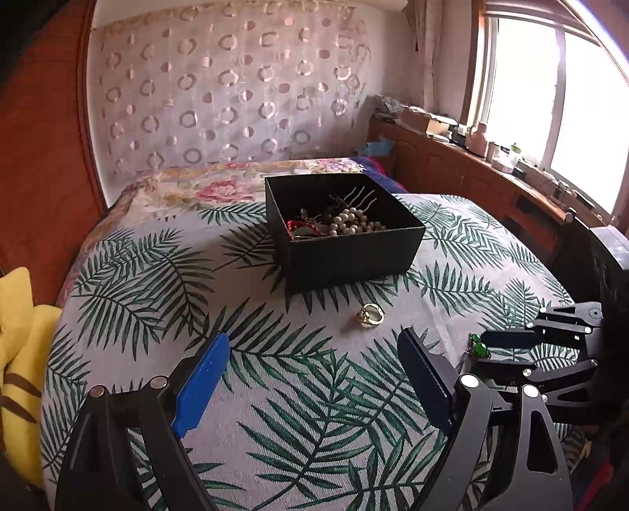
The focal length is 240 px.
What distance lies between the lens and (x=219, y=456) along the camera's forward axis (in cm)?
10.3

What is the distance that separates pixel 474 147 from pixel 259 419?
1843 mm

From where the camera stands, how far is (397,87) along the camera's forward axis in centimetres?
171.9

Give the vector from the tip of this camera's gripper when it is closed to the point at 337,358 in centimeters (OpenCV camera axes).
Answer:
(1.7, 3.0, 3.4)

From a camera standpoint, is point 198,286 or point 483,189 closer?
point 198,286

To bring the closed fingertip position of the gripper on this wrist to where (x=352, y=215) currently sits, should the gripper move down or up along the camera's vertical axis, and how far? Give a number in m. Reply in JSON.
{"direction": "up", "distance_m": 0.088}

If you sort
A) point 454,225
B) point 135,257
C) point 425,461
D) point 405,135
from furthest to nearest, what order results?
point 405,135 → point 454,225 → point 135,257 → point 425,461

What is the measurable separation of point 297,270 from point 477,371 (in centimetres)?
16.6

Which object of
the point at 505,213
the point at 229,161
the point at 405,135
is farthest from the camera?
the point at 229,161

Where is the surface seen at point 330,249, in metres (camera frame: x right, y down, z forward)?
(0.012, -0.014, 0.183)

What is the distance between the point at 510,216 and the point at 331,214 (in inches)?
50.56

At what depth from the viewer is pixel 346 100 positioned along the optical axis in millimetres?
1722

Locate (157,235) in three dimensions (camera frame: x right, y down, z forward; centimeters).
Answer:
(-19.9, -4.1, 26.0)

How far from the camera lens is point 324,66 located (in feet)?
4.814

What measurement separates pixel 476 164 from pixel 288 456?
156.0 cm

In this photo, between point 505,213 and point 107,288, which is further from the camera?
point 505,213

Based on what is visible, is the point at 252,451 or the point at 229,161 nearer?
the point at 252,451

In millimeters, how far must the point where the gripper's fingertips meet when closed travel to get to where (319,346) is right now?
47

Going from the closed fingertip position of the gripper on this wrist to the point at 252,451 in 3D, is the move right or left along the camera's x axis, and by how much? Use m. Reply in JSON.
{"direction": "left", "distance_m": 0.036}

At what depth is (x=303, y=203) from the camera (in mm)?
281

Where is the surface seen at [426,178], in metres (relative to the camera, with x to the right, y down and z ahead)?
(0.805, -0.637, 1.512)

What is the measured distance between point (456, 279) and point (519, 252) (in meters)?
0.200

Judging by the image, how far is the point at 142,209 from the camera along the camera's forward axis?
0.784 metres

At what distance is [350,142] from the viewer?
199.7 centimetres

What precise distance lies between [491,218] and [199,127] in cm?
197.4

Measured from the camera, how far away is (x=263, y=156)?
1.880m

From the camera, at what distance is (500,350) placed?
6.60 inches
